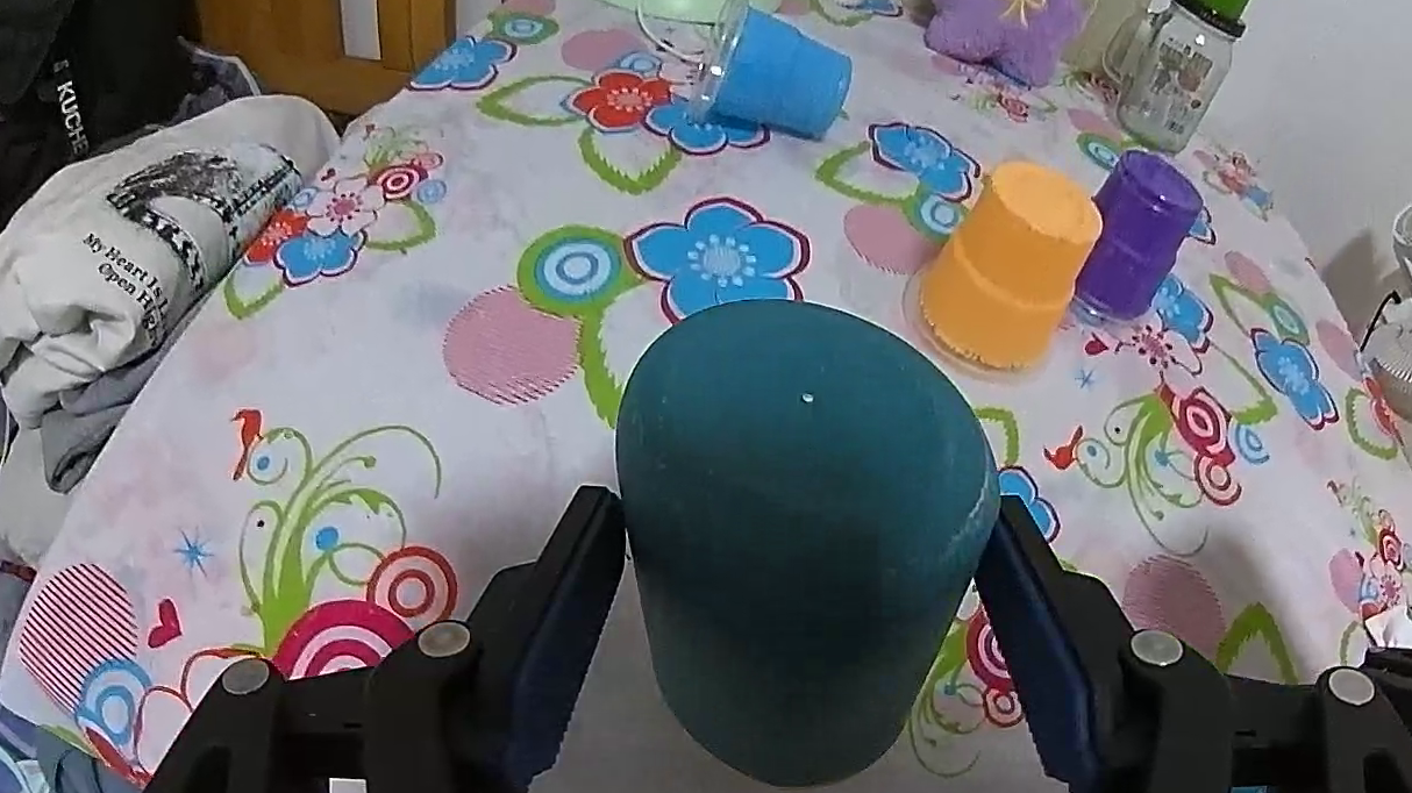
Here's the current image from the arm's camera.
flowered tablecloth position in the image: 462,342
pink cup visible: no
pixel of the dark teal cup: 799,528
jar position in the image: 1189,51
pixel of the blue cup: 776,74
